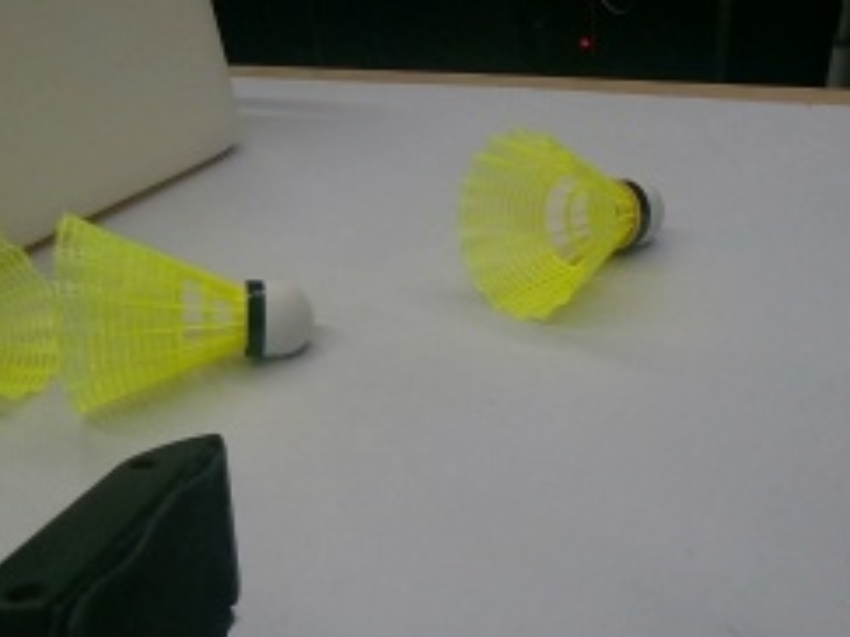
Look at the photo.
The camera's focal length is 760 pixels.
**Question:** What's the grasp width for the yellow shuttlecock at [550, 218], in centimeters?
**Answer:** approximately 5.7 centimeters

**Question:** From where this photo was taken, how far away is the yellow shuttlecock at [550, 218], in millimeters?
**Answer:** approximately 300 millimeters

